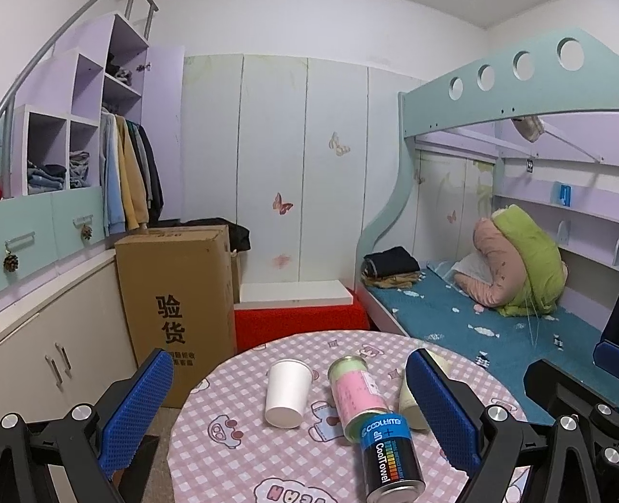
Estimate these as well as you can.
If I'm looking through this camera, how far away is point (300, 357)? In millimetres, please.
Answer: 555 mm, roughly.
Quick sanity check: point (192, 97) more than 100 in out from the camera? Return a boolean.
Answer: False
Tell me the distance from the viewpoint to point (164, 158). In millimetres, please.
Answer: That's 1513 mm.
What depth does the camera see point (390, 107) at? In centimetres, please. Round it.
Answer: I'd estimate 175 cm.
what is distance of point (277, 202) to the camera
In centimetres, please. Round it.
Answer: The camera is 178 cm from point (277, 202).
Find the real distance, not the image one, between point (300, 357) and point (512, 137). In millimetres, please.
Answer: Estimated: 2194 mm.
